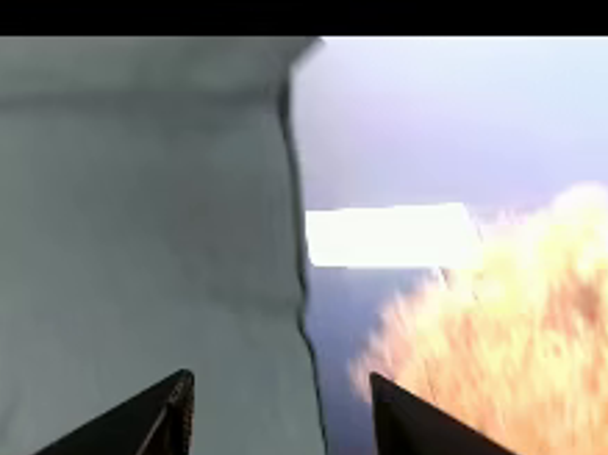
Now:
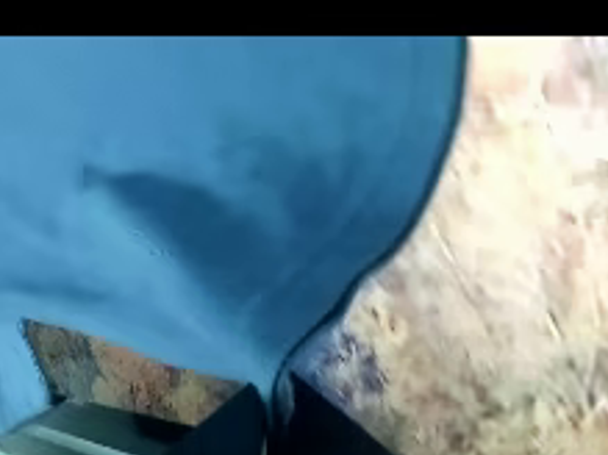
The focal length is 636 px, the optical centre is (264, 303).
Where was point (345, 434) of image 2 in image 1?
on the gripper
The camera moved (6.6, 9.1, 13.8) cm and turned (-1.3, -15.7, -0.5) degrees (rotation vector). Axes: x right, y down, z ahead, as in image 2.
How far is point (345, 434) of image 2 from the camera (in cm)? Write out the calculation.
Same point in image 1: it moves with the camera, so can't triangulate
Estimated depth ≈ 12.5 cm
